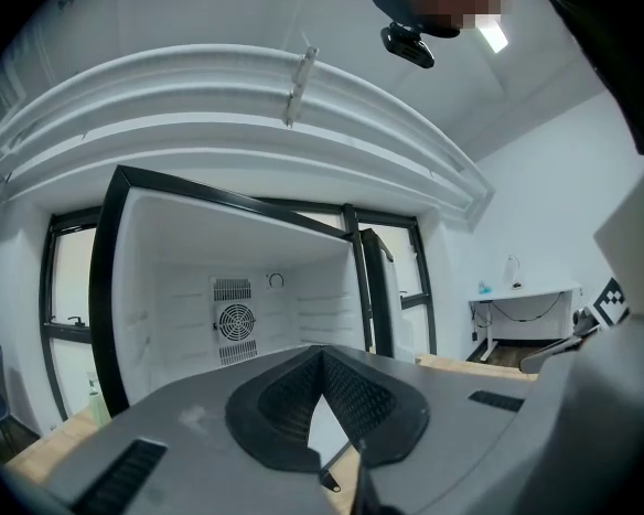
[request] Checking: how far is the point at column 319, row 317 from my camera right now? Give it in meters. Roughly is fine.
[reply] 0.40 meters.
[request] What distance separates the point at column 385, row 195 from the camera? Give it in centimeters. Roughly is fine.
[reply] 128 centimeters.
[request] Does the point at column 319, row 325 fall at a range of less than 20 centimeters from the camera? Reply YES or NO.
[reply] NO.
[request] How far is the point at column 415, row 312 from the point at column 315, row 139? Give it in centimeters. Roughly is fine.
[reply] 171 centimeters.
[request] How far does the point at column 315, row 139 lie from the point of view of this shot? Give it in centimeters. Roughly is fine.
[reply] 93 centimeters.
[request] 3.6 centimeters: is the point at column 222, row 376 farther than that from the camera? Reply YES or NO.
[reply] YES.
